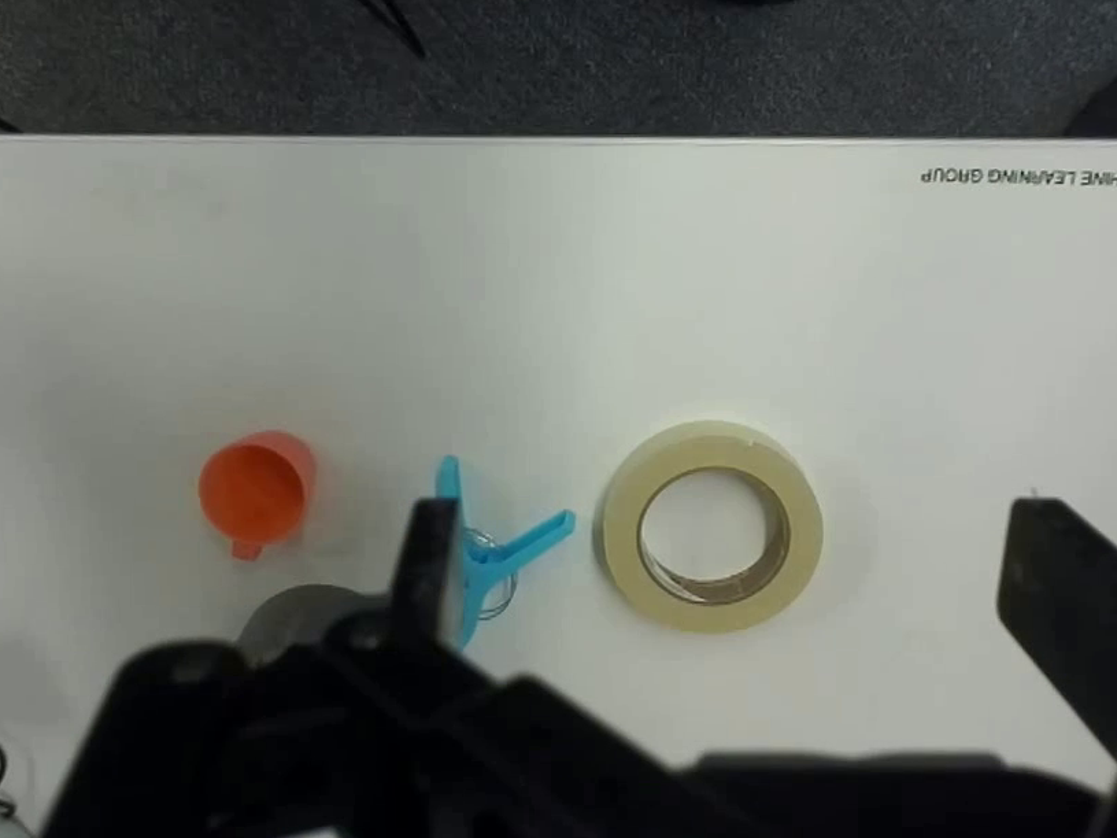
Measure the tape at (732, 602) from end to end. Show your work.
True size ≈ 11.7 cm
Edges: (614, 582), (802, 475)
Size in pixels = √((802 - 614)² + (582 - 475)²) = 216 px
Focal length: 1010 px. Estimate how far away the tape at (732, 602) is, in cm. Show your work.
Depth = focal length × true size / size in pixels = 1010 × 11.7 / 216 = 54.7 cm
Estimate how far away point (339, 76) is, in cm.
126.0
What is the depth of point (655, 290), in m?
0.528
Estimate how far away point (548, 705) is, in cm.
9.6
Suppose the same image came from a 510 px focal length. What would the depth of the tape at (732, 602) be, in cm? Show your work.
Depth = focal length × true size / size in pixels = 510 × 11.7 / 216 = 27.6 cm
